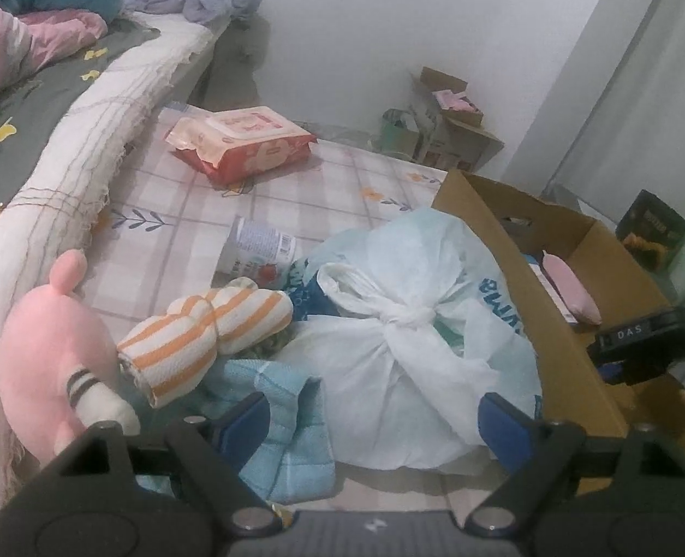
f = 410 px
> Please estimate how far pixel 220,195 lies from pixel 292,128. Measure in centimeters. Just the number.
16.3
> is pixel 632,71 behind pixel 292,128 depth-wise
Answer yes or no.
Yes
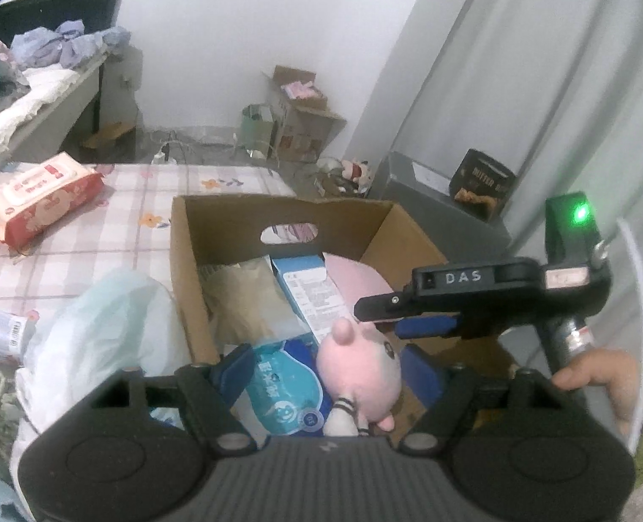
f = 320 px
> Please estimate how far pixel 325,244 lies from pixel 134,188. Measure in centimeters. Just the number.
32.3
> is pixel 134,188 behind pixel 219,239 depth-wise
Answer yes or no.
Yes
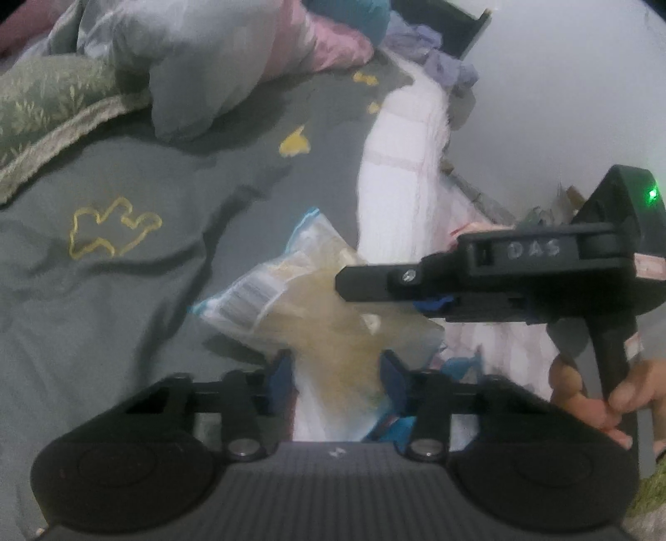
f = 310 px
> Please estimate how far pixel 73,266 lies from pixel 486,145. Measure in centimeters. Just the number.
196.4
> is pixel 349,142 behind pixel 83,353 depth-wise
Answer yes or no.
Yes
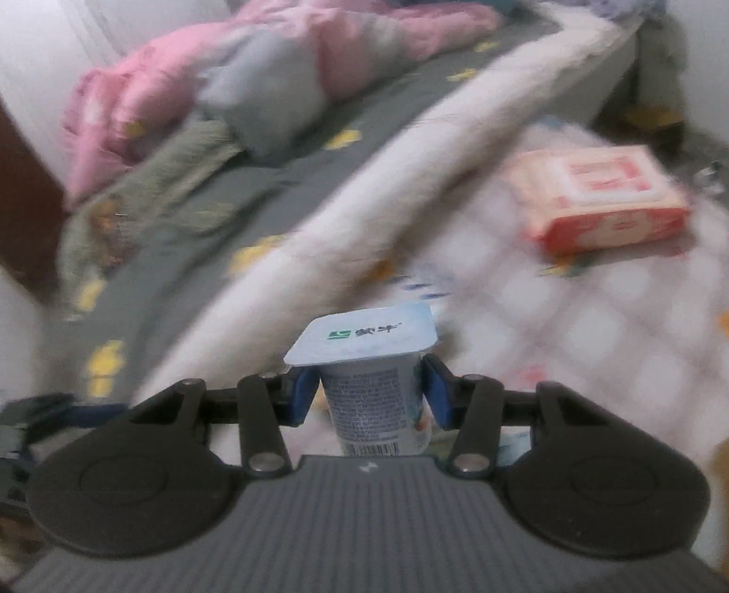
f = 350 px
> Please estimate how far pixel 226,272 lies from pixel 220,210. Measure in centimeters. Just the number.
15.9
> is pixel 252,90 behind pixel 451,138 depth-wise
Answer yes or no.
Yes
